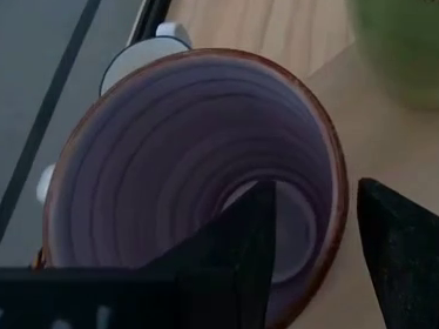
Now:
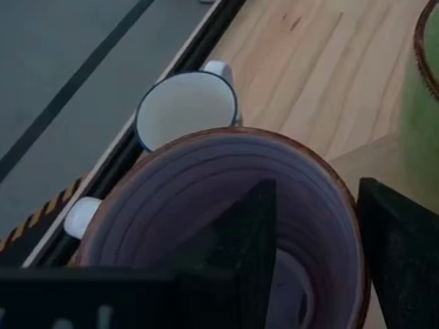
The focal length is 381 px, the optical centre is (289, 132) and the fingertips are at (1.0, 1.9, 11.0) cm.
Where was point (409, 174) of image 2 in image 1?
[377, 73]
